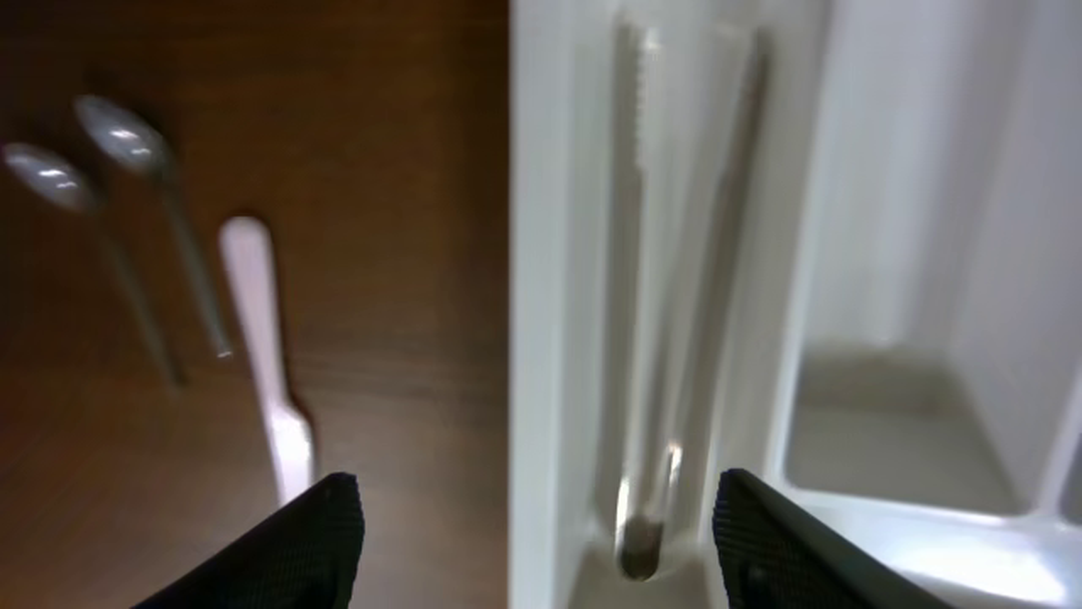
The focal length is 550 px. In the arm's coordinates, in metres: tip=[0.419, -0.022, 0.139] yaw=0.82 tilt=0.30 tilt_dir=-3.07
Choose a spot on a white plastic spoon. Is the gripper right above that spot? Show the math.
White plastic spoon: pixel (245, 237)
Where the gripper would land: (618, 302)
Gap right in the image ≈ -0.176 m
Gap up in the image ≈ 0.022 m
Image right, in the arm's axes = (cos(yaw), sin(yaw)) = (cos(0.82), sin(0.82)) = (0.682, 0.731)
Image up, in the arm's axes = (-sin(yaw), cos(yaw)) = (-0.731, 0.682)
Move = gap right × image right + gap up × image up = -0.176 × (0.682, 0.731) + 0.022 × (-0.731, 0.682) = (-0.136, -0.114) m
Target = tip + move = (0.419, -0.022) + (-0.136, -0.114) = (0.283, -0.136) m
Length of the move = √((-0.136)² + (-0.114)²) = 0.177 m
Lined up (within 0.02 m)? 0.177 ≥ 0.02, so no
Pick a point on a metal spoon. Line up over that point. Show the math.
Metal spoon: pixel (129, 141)
Where the gripper would land: (618, 302)
Gap right in the image ≈ -0.228 m
Gap up in the image ≈ 0.067 m
Image right, in the arm's axes = (cos(yaw), sin(yaw)) = (cos(0.82), sin(0.82)) = (0.682, 0.731)
Image up, in the arm's axes = (-sin(yaw), cos(yaw)) = (-0.731, 0.682)
Move = gap right × image right + gap up × image up = -0.228 × (0.682, 0.731) + 0.067 × (-0.731, 0.682) = (-0.204, -0.121) m
Target = tip + move = (0.419, -0.022) + (-0.204, -0.121) = (0.215, -0.143) m
Length of the move = √((-0.204)² + (-0.121)²) = 0.237 m
Already lined up (within 0.02 m)? 0.237 ≥ 0.02, so no
